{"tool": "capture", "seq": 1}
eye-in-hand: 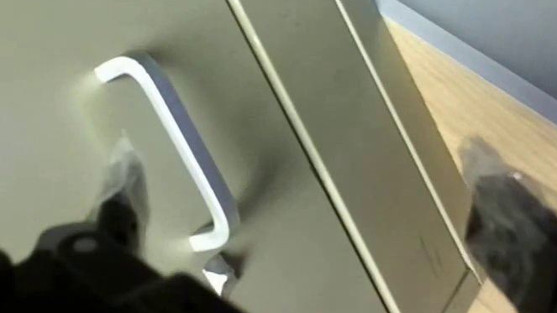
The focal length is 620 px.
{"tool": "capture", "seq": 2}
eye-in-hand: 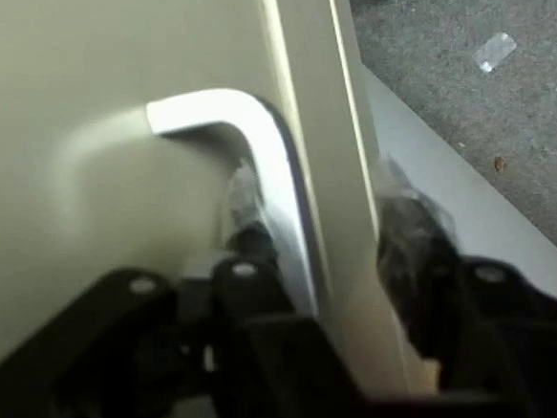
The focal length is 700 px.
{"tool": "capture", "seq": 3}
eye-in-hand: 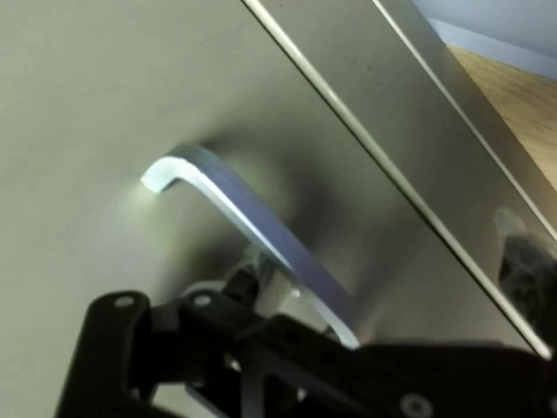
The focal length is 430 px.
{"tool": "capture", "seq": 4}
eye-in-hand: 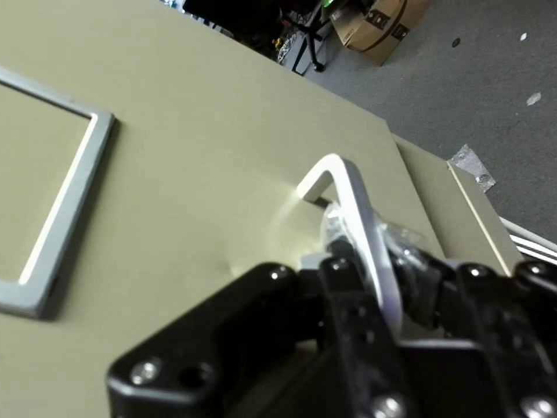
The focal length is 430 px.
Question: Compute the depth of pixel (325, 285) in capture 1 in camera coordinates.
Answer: Around 34.2 cm.

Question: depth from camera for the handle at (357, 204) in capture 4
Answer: It's 14.9 cm away.

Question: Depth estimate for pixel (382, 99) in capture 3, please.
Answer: Pixel (382, 99) in capture 3 sits about 23.8 cm away.

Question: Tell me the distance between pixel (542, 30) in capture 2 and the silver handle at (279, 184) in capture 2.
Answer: Around 127.1 cm, point to point.

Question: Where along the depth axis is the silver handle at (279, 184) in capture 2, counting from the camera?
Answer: 15.3 cm, roughly.

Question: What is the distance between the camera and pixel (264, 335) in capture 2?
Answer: Around 10.2 cm.

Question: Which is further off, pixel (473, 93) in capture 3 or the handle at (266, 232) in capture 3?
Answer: It's pixel (473, 93) in capture 3.

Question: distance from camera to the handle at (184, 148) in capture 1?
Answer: Its depth is about 26.1 cm.

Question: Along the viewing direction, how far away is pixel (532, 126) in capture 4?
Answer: Roughly 140.0 cm from the viewpoint.

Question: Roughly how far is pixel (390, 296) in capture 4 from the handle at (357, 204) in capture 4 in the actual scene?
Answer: That's roughly 3.6 cm.

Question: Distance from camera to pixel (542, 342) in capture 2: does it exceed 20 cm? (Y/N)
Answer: N

